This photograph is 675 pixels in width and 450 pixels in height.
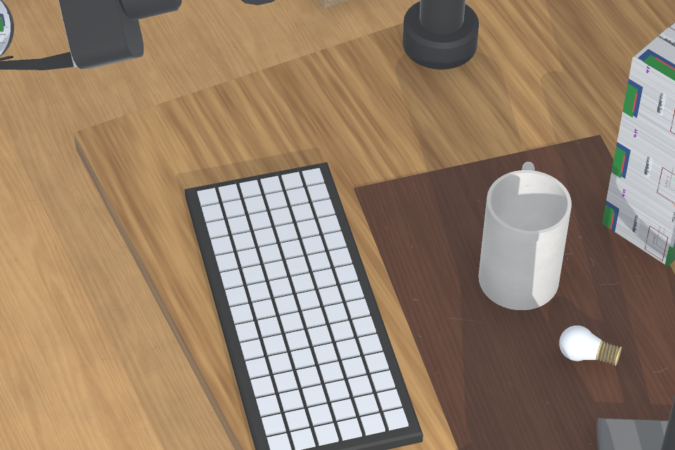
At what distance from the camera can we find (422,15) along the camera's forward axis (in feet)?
5.468

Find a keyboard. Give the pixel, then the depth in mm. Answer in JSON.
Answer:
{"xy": [300, 315], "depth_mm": 1479}

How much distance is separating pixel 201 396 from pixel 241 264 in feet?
2.651

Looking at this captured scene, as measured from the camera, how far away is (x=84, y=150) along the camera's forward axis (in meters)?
1.619

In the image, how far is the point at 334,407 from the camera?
141.6cm

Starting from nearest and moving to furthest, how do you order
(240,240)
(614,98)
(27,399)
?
(240,240) → (614,98) → (27,399)

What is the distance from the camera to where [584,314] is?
1497mm

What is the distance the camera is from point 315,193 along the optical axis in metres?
1.563

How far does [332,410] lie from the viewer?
4.648 ft

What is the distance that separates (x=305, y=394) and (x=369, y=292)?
0.119m

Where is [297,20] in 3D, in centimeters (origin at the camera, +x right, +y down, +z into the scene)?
(-6.1, -31.5, 274.7)

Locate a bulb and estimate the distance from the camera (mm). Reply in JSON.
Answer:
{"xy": [586, 346], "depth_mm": 1446}

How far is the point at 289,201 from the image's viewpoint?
5.115ft

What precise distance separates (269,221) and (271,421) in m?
0.208

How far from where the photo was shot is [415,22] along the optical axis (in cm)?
167.9

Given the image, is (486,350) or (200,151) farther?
(200,151)

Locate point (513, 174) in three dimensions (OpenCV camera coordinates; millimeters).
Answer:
(145, -42, 1464)

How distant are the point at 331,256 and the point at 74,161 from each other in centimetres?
110.8

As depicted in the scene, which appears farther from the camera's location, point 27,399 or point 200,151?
point 27,399
